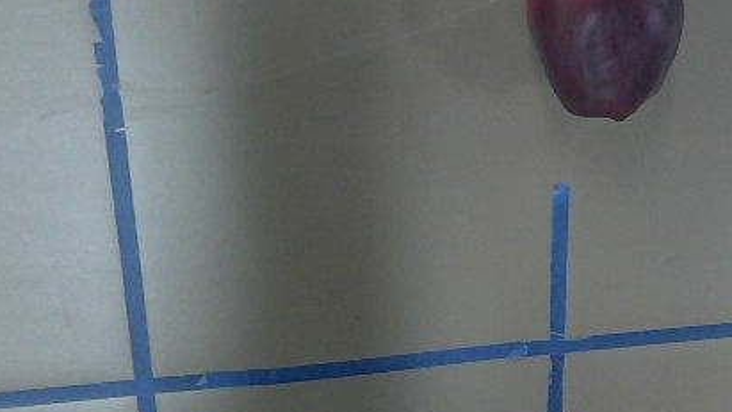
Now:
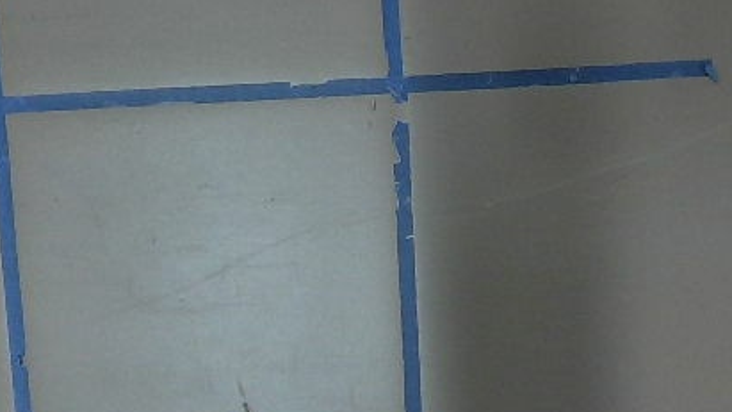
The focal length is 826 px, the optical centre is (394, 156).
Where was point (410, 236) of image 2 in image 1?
[120, 128]
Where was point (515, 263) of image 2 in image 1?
[247, 158]
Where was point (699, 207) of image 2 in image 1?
[451, 95]
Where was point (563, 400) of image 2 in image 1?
[305, 304]
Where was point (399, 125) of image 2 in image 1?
out of view
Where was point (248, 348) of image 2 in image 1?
out of view
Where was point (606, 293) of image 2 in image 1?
[350, 190]
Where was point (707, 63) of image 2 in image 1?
out of view
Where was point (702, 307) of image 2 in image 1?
[454, 203]
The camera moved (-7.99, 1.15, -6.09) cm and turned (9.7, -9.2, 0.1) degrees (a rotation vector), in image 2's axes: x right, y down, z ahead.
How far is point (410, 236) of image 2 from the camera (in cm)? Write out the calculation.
Same point in image 1: (120, 128)
Lens distortion: small
With the camera's turn undone = (120, 128) rotated by (-9.7, 9.2, -0.1) degrees = (260, 268)
Disparity in x = 260 − 410 = -150 px
Pixels from centre = 260 − 394 = -134 px
Depth = (focal length × move right − pixels from centre × move ahead) ÷ disparity = (826 × (-7.99) − (-134) × (-6.09)) ÷ (-150) = (-6599.74 − 816.06) ÷ (-150) = -7415.8 ÷ (-150) = 49.4 cm
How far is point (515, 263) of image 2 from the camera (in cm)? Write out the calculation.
Same point in image 1: (247, 158)
Lens distortion: small
With the camera's turn undone = (247, 158) rotated by (-9.7, 9.2, -0.1) degrees = (380, 299)
Disparity in x = 380 − 515 = -135 px
Pixels from centre = 380 − 394 = -14 px
Depth = (focal length × move right − pixels from centre × move ahead) ÷ disparity = (826 × (-7.99) − (-14) × (-6.09)) ÷ (-135) = (-6599.74 − 85.26) ÷ (-135) = -6685 ÷ (-135) = 49.5 cm
